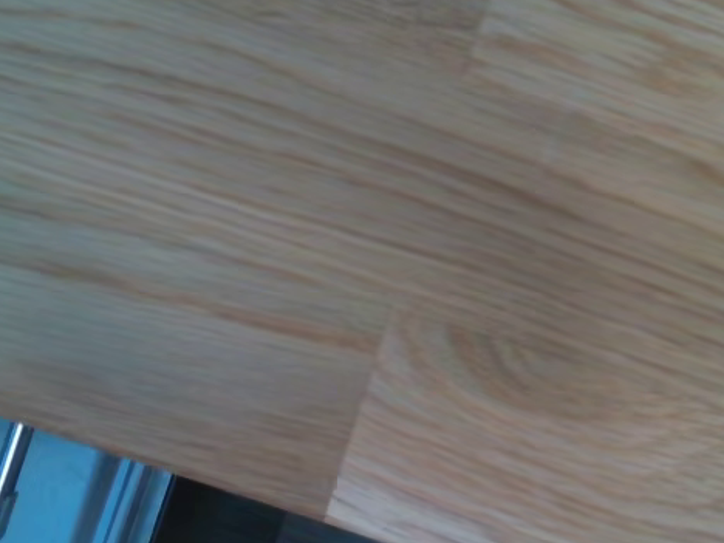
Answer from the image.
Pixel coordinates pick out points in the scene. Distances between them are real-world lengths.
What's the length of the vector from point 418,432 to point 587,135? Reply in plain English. About 2.8 inches apart.
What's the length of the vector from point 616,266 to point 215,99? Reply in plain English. About 3.6 inches.
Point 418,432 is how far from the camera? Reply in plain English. It's roughly 7.6 inches from the lens.
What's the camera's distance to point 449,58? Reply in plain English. Roughly 7.8 inches.
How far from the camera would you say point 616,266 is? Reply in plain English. 7.7 inches.
